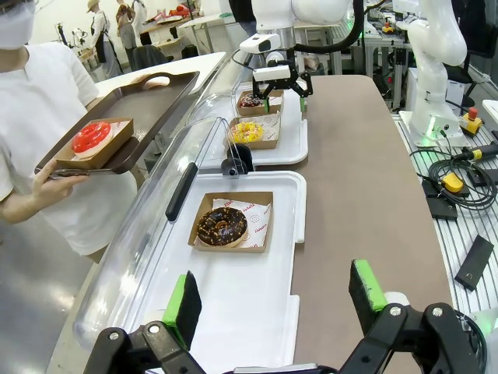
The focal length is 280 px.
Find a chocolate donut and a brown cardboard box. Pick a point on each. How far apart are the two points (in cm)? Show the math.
Chocolate donut: at (222, 227), depth ≈ 50.6 cm
Brown cardboard box: at (257, 198), depth ≈ 55.7 cm
Gap across the image ≈ 8.3 cm
Depth gap = 55.7 - 50.6 = 5.1 cm
Straight-line distance = √(gap across the image² + depth gap²) = √(8.3² + 5.1²) = 9.7 cm
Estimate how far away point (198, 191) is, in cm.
61.5
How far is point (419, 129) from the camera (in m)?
0.85
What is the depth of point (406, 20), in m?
1.91
